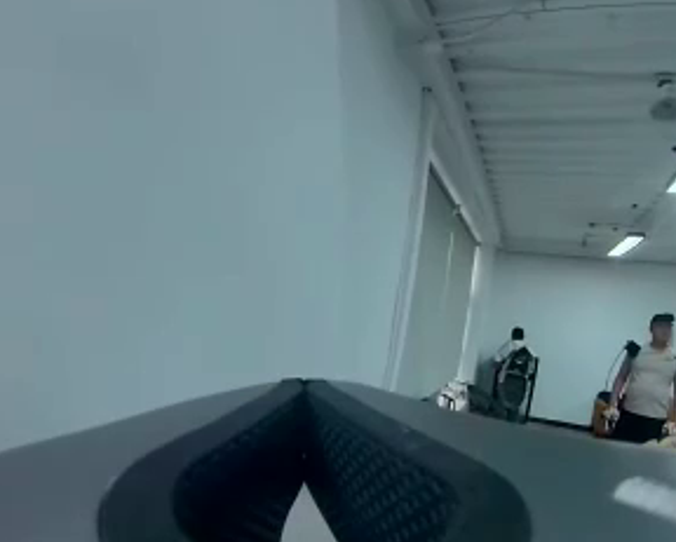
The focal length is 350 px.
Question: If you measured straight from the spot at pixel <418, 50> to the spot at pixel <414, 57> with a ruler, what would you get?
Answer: 97 mm

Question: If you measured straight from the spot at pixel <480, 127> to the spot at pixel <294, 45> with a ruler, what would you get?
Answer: 2103 mm

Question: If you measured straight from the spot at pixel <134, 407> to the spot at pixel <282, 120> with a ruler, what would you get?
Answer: 747 mm

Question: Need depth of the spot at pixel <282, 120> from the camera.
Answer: 856 mm

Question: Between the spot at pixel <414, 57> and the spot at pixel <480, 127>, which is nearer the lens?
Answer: The spot at pixel <414, 57>

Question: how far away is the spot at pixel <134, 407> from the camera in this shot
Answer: 594 mm

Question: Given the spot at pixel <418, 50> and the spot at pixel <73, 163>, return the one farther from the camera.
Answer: The spot at pixel <418, 50>

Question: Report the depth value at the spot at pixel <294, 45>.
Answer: 848 mm

